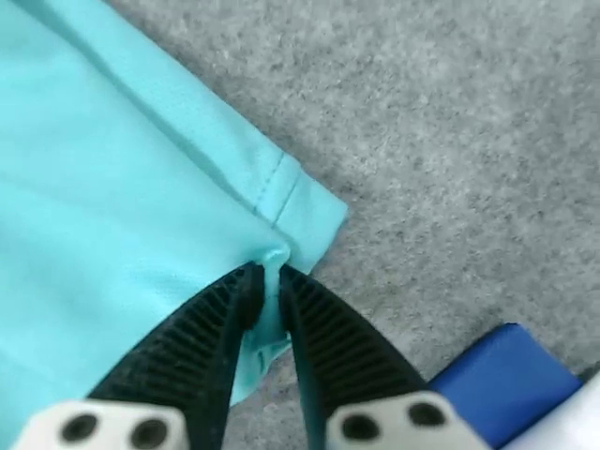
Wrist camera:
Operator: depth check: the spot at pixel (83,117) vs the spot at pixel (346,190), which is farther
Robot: The spot at pixel (346,190).
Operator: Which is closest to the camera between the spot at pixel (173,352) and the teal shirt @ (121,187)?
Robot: The spot at pixel (173,352).
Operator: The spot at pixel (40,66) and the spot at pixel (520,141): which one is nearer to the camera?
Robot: The spot at pixel (40,66).
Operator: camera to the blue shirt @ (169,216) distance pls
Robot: 129 mm.
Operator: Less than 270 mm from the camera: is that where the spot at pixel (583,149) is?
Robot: Yes.
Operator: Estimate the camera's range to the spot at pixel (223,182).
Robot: 128 mm.
